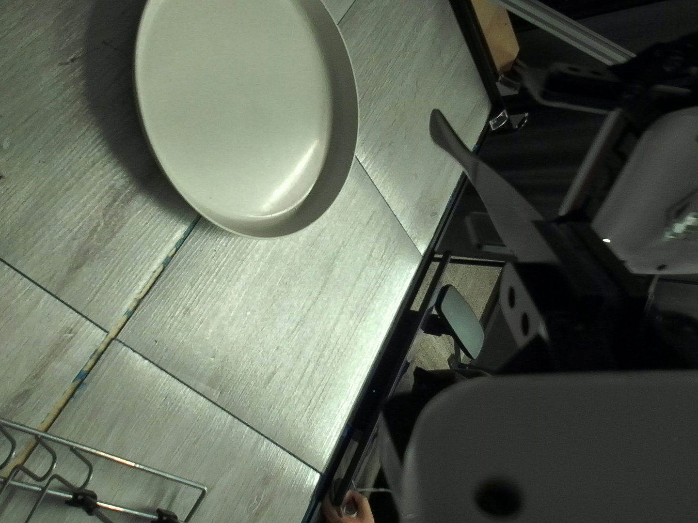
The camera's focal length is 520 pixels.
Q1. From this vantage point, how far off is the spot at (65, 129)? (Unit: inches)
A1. I'd say 14.4 inches.

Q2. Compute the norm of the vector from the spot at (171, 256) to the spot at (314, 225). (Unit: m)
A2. Close to 0.170 metres.

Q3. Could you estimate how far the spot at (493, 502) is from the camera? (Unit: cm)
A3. Looks like 6.7 centimetres.

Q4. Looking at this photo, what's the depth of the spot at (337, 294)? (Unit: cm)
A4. Roughly 59.2 centimetres.

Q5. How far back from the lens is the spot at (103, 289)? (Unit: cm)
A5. I'd estimate 39.1 centimetres.

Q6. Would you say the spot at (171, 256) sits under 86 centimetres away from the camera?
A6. Yes.

